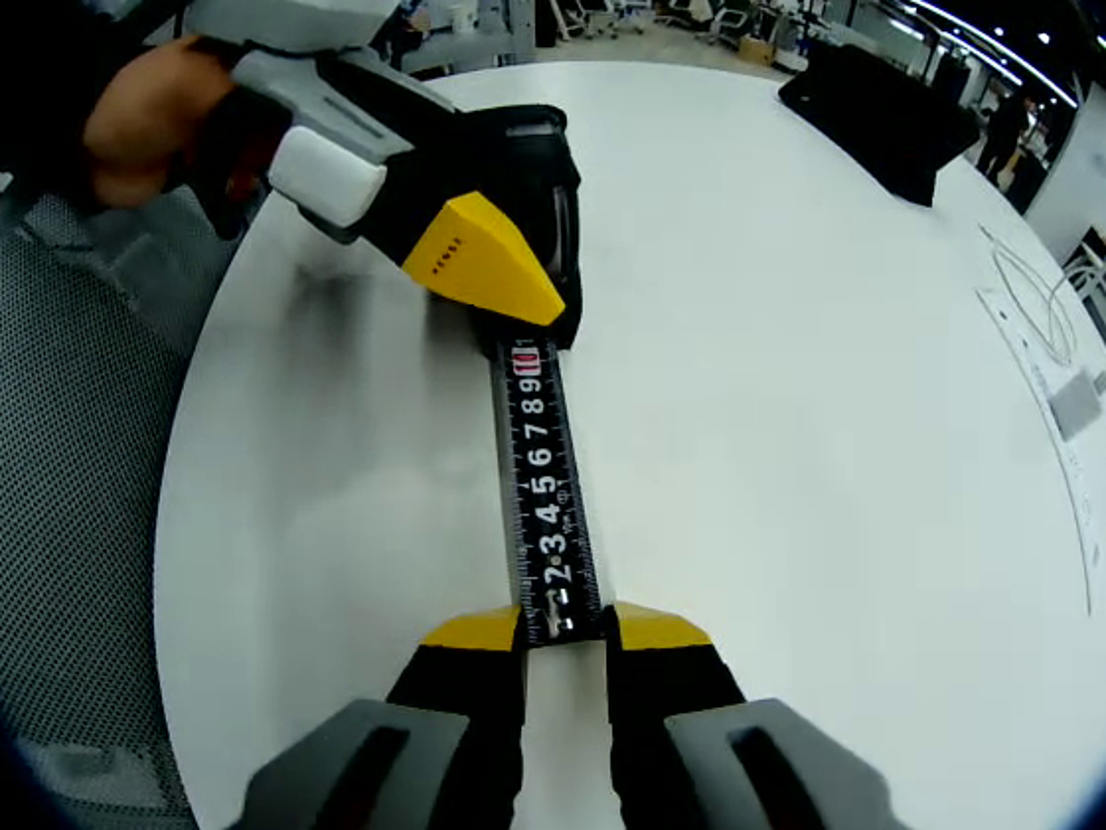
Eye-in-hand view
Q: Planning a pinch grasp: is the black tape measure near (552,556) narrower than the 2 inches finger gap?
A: Yep.
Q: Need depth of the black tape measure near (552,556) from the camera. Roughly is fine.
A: 12 centimetres.
